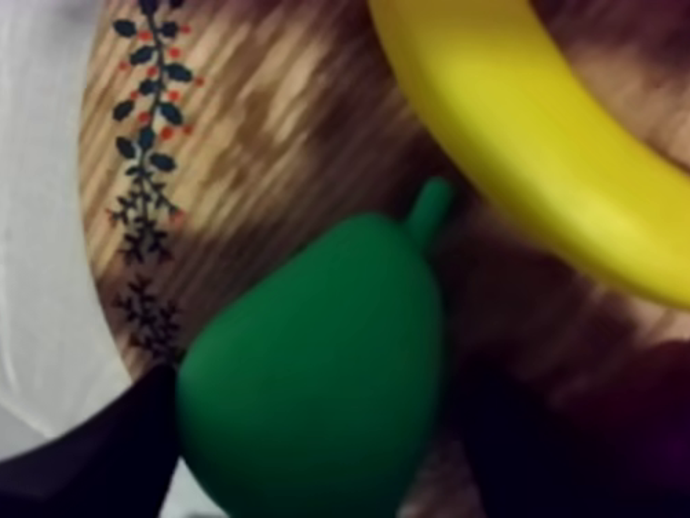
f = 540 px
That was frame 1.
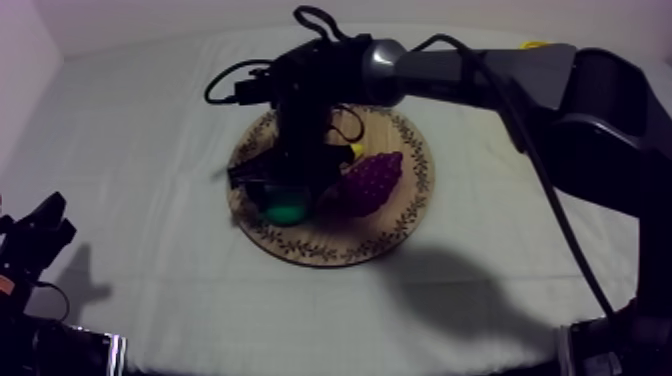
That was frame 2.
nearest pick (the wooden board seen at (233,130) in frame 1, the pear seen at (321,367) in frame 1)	The pear.
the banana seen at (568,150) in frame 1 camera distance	8.8 centimeters.
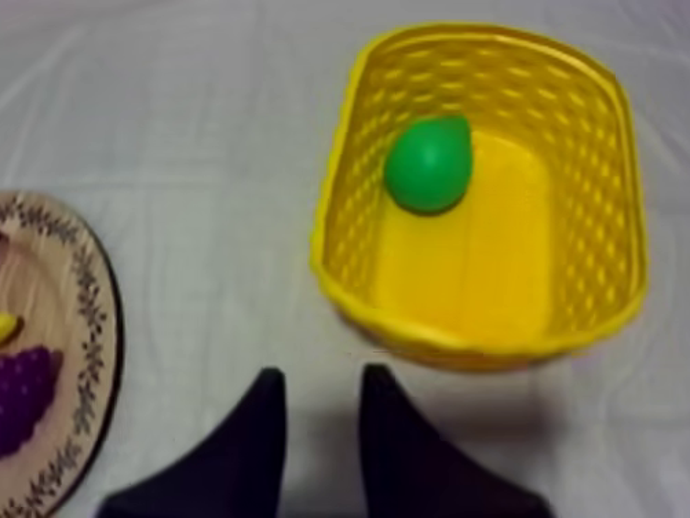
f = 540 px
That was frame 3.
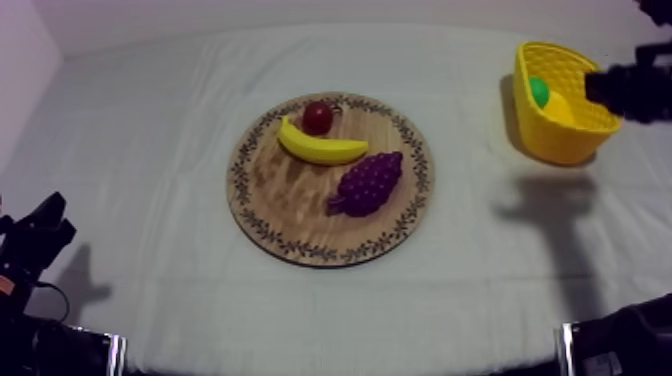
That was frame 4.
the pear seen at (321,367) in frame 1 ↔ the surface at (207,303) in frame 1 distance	6.2 centimeters.
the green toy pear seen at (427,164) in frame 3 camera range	35.5 centimeters.
